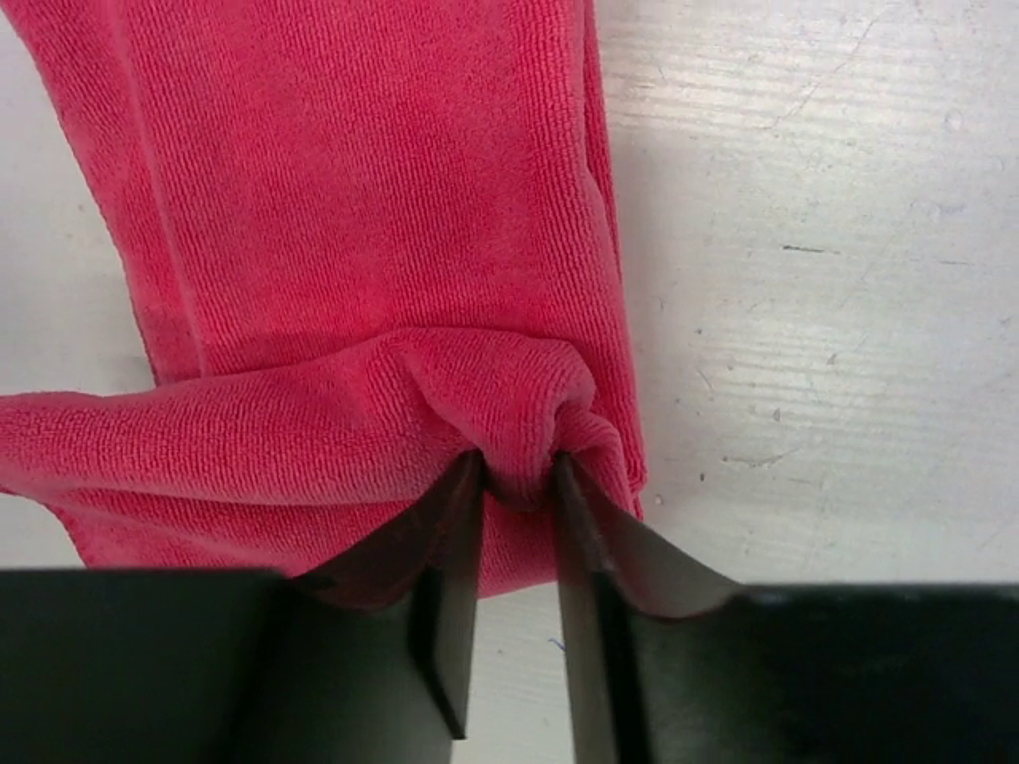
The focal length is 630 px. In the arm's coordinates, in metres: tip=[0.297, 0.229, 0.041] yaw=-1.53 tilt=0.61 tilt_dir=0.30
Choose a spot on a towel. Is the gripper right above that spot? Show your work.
Towel: pixel (352, 194)
Spot straight below the gripper: (516, 467)
Offset right in the image ≈ -0.044 m
Offset up in the image ≈ 0.063 m
Image right, in the arm's axes = (cos(yaw), sin(yaw)) = (cos(-1.53), sin(-1.53)) = (0.041, -0.999)
Image up, in the arm's axes = (-sin(yaw), cos(yaw)) = (0.999, 0.041)
Move = offset right * image right + offset up * image up = -0.044 * (0.041, -0.999) + 0.063 * (0.999, 0.041) = (0.061, 0.047) m
Target = tip + move = (0.297, 0.229) + (0.061, 0.047) = (0.358, 0.276) m
Length of the move = sqrt(0.061^2 + 0.047^2) = 0.077 m
Lined up (within 0.02 m)? 0.077 >= 0.02, so no
